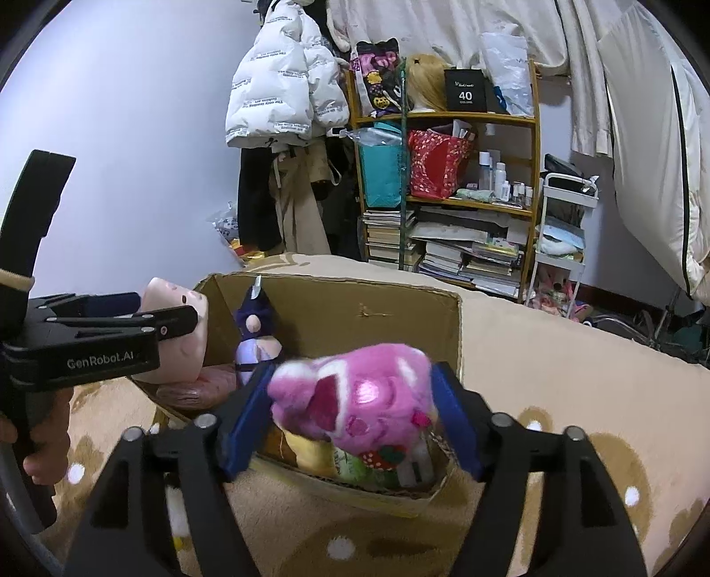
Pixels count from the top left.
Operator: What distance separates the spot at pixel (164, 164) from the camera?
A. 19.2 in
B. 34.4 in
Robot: B
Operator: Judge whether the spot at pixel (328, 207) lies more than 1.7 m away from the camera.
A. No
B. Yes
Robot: A
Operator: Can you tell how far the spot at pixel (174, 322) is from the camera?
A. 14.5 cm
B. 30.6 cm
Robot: A
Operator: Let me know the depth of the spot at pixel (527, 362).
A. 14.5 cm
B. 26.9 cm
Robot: B
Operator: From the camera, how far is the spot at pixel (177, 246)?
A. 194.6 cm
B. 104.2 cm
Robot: B
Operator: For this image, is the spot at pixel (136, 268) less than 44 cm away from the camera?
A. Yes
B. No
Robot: B
